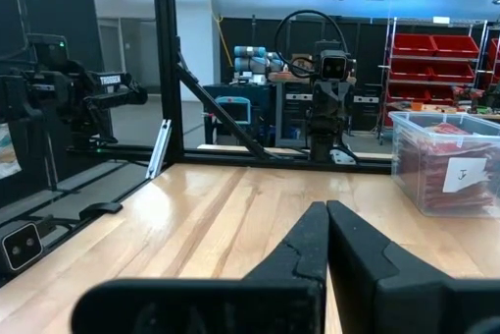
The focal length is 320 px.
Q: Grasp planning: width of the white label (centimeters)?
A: 6.6
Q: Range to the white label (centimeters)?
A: 51.2
